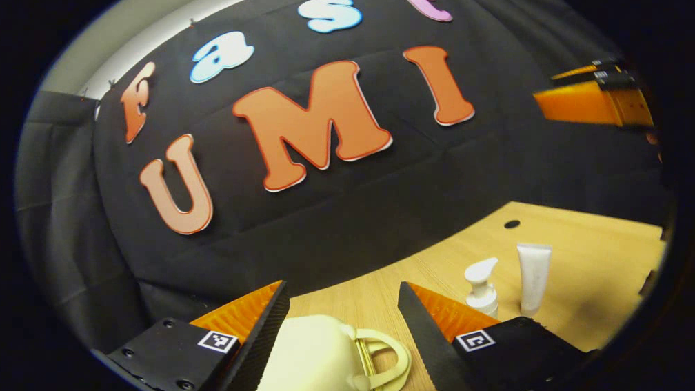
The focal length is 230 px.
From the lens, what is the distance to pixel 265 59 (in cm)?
54.2

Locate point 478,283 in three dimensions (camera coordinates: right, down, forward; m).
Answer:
(0.167, 0.127, 0.223)

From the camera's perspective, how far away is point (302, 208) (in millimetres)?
634

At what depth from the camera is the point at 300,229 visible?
2.117 ft

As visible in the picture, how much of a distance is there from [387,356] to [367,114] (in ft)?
2.188

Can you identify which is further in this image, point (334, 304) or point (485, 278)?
point (334, 304)

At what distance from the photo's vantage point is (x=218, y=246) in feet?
2.085

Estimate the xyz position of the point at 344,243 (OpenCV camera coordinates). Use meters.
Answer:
(-0.009, 0.170, 0.669)

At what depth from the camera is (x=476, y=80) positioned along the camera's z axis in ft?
1.901

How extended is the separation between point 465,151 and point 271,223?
2.175 feet

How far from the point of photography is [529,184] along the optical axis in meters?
0.657

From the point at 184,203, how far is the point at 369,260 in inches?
26.14

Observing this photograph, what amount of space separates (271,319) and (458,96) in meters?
0.770

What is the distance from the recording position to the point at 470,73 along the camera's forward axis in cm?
57.4

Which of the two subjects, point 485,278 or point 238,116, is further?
point 238,116

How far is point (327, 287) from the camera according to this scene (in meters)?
0.707

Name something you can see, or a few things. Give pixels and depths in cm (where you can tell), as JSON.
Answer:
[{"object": "pump bottle", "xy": [481, 290], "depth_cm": 22.5}, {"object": "cream suitcase", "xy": [316, 376]}, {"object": "wooden tabletop", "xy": [591, 266]}, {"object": "white tube", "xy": [534, 276]}]

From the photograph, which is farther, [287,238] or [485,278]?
[287,238]
